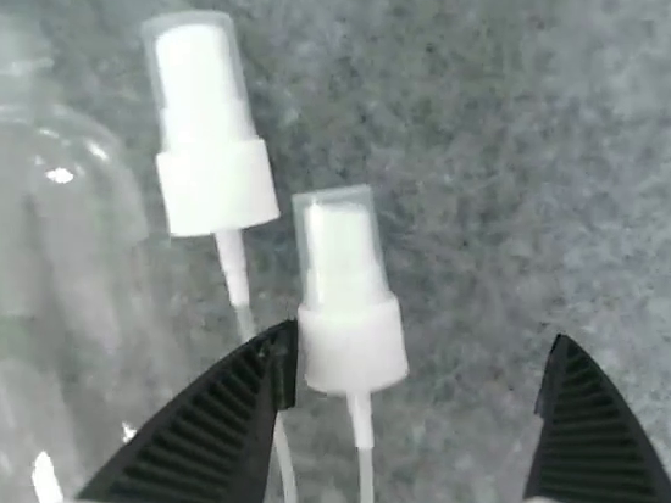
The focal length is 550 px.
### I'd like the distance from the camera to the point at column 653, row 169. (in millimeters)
Looking through the camera, the point at column 653, row 169 is about 130 millimeters away.

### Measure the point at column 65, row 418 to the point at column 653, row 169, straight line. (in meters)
Measured in 3D, the distance from the point at column 65, row 418 to the point at column 653, row 169 is 0.159 meters.

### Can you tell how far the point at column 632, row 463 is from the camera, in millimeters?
Looking through the camera, the point at column 632, row 463 is about 85 millimeters away.

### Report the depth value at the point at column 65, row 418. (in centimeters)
The point at column 65, row 418 has a depth from the camera of 14.5 centimeters.

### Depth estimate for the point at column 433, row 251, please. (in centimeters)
The point at column 433, row 251 sits 13.5 centimeters from the camera.

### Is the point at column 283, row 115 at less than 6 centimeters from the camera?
Nope

